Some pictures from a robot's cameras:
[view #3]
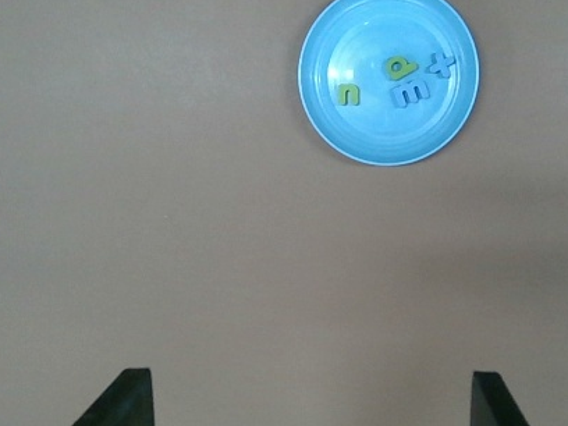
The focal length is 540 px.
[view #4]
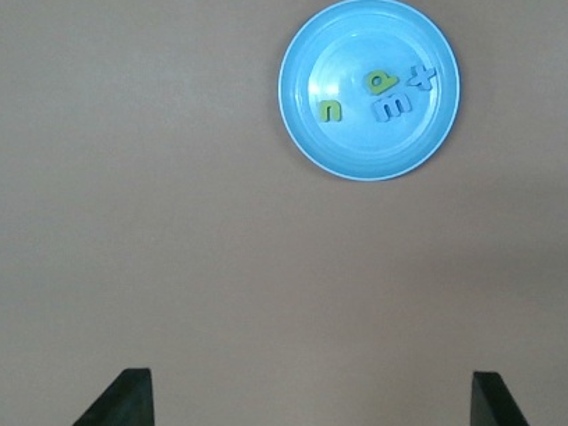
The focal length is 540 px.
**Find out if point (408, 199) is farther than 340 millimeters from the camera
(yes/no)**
Yes.

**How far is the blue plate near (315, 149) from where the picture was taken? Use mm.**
606

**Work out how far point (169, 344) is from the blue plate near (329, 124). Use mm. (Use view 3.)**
341

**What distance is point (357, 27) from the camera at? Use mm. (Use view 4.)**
581

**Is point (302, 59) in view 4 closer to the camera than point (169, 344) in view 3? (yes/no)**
Yes.

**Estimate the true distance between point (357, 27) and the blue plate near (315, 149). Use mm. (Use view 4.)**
142

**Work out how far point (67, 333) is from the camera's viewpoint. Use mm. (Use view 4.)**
707

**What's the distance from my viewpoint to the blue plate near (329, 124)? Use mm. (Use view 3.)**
607

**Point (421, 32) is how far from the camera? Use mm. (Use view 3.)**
577

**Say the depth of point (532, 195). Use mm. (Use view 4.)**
594

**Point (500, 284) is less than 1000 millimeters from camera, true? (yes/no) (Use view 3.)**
Yes.

